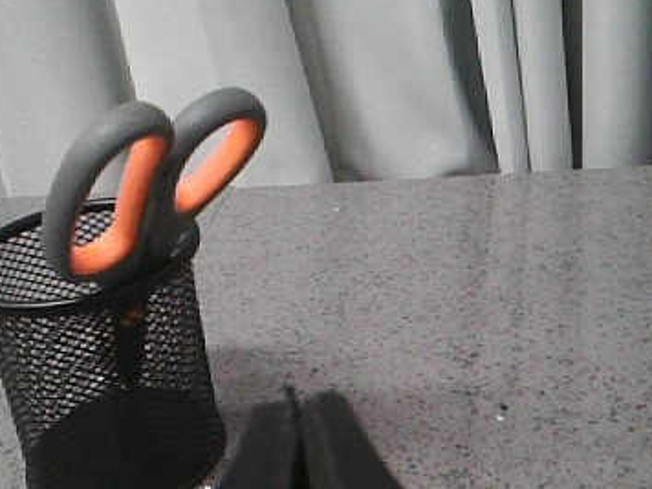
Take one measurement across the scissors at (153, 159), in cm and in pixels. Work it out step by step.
Actual size ~ 6.9 cm
Opposite edges: (61, 275), (207, 93)
Apparent size = sqrt((207 - 61)**2 + (275 - 93)**2) = 233 px
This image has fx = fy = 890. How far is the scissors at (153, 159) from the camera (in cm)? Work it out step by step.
Distance from the camera = focal length * actual size / apparent size = 890 * 6.9 / 233 = 26.4 cm
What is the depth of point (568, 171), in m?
0.576
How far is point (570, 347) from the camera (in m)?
0.401
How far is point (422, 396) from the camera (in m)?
0.383
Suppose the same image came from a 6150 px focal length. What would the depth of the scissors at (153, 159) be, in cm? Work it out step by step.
Distance from the camera = focal length * actual size / apparent size = 6150 * 6.9 / 233 = 182.1 cm
